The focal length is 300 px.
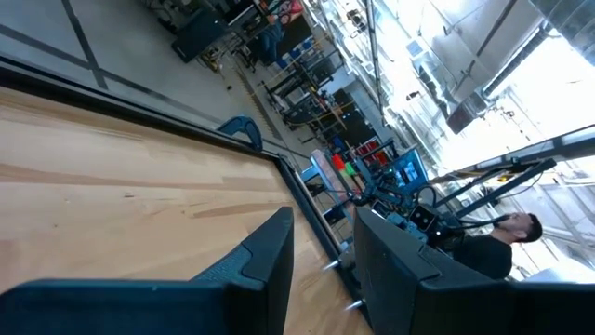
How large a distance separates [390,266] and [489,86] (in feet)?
14.610

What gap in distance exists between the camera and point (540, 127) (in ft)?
11.079

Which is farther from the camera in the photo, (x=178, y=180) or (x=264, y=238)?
(x=178, y=180)

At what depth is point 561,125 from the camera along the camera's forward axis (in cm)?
310.8

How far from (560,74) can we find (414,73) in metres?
2.017

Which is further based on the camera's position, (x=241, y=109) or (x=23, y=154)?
(x=241, y=109)

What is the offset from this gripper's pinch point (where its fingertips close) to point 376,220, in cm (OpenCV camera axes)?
(1.3, -0.4, -1.8)

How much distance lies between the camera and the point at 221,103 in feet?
11.937

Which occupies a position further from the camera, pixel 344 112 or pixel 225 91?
pixel 344 112

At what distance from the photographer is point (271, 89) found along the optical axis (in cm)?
499.7

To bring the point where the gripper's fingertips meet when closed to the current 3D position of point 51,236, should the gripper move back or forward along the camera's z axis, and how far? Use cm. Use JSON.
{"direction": "forward", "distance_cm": 10.5}

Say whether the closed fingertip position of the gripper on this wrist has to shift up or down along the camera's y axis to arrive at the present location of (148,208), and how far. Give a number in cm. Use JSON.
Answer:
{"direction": "down", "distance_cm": 2.2}

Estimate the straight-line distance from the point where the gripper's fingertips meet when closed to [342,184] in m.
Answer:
1.763

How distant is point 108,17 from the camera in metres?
2.395

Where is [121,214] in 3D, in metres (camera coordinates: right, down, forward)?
(-0.167, 0.042, 0.281)

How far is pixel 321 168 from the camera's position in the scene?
6.167 ft

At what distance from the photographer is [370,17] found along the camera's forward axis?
15.041ft

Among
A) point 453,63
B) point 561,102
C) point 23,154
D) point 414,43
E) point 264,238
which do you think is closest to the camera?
point 264,238

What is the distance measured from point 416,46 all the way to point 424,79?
519mm

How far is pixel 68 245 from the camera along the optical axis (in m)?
0.221

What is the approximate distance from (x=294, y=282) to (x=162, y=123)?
328 millimetres

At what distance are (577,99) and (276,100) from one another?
12.351 feet

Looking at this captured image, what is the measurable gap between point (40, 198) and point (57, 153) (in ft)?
0.171

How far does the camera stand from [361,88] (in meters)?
4.839

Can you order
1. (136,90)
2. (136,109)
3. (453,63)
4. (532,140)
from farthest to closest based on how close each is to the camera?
1. (453,63)
2. (532,140)
3. (136,90)
4. (136,109)

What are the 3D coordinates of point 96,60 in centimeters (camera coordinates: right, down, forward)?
(-130.8, -70.7, 191.8)

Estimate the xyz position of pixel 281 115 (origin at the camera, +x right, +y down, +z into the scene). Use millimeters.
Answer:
(-306, -911, 5082)
